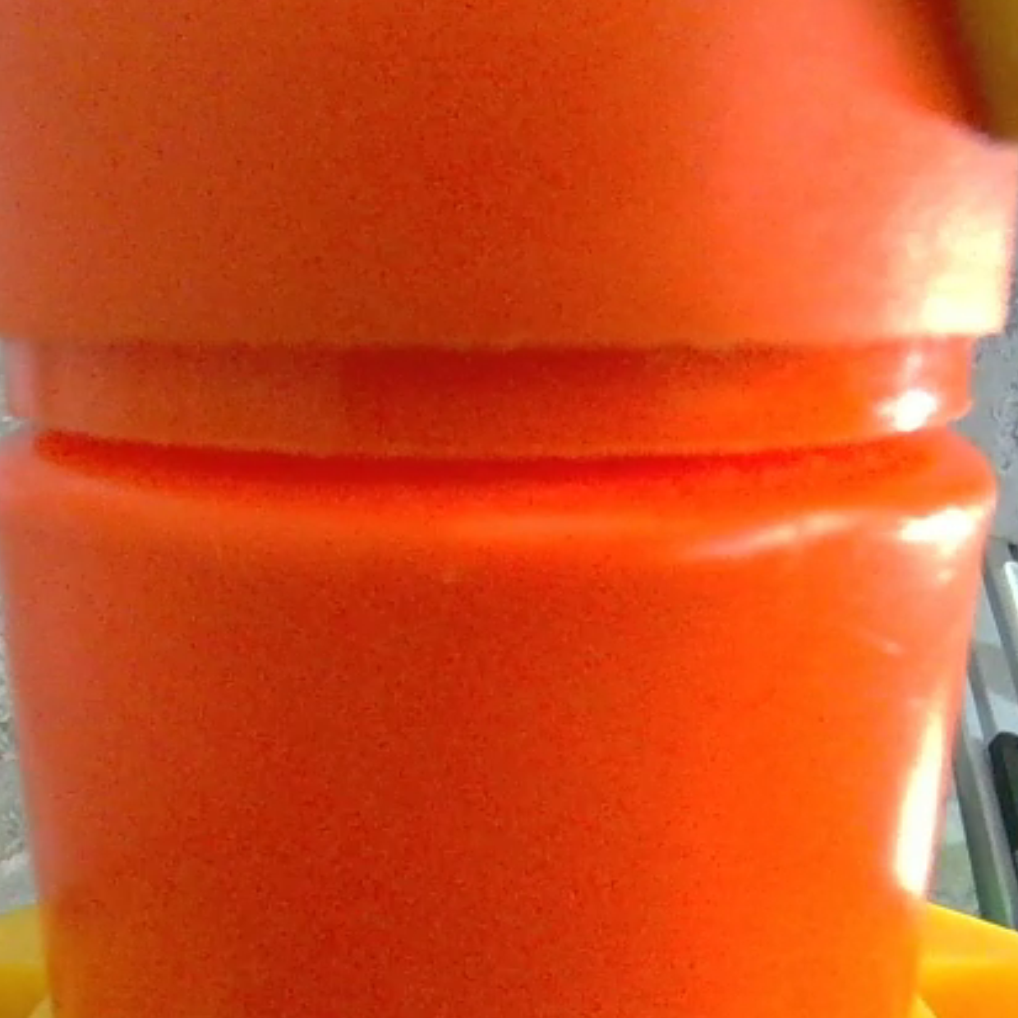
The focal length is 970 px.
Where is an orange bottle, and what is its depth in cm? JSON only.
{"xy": [489, 506], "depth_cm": 4.3}
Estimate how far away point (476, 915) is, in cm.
4.6
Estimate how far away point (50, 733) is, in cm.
5.2
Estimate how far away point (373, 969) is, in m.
0.048
